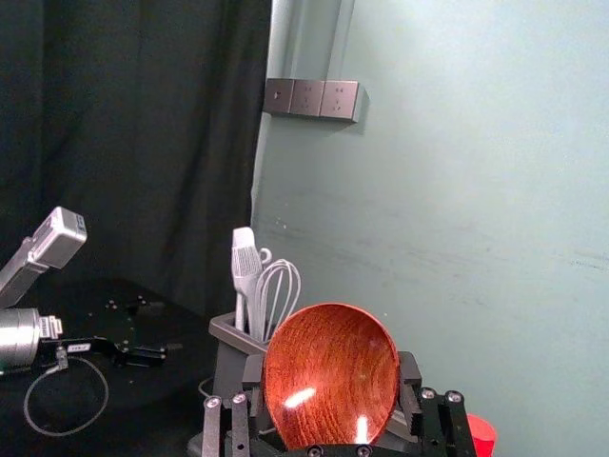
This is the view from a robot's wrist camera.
**Question:** Distance from the spot at pixel (558,94) to the spot at pixel (182,168)? Use inches. Just the number.
**Answer:** 32.2

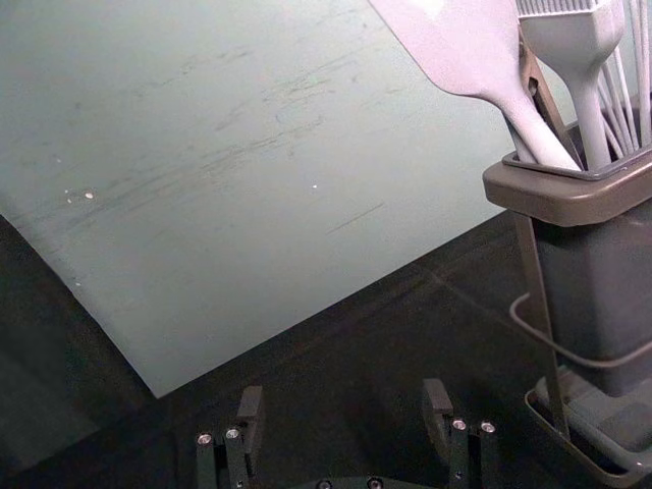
**Question:** Distance from the spot at pixel (86,200) to the spot at pixel (139,362)? Use inches. Just the number.
**Answer:** 11.2

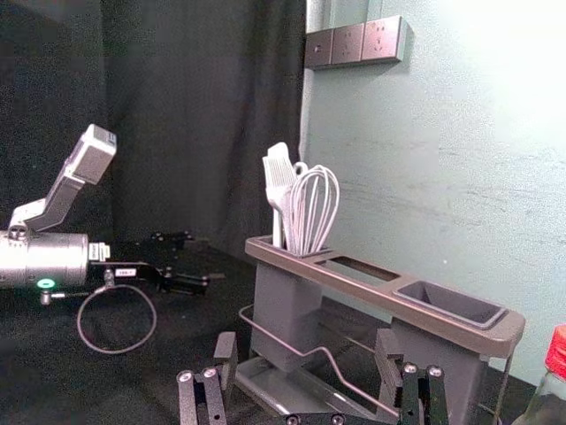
**Question:** Distance from the spot at pixel (487,28) to the spot at pixel (65,54)? Use inches. Just the number.
**Answer:** 32.5

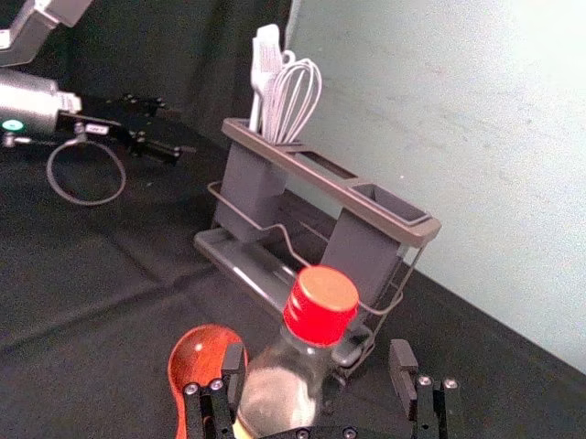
**Question:** Distance from the spot at pixel (396,45) to the spot at pixel (156,70)? Use inches. Just the number.
**Answer:** 22.0

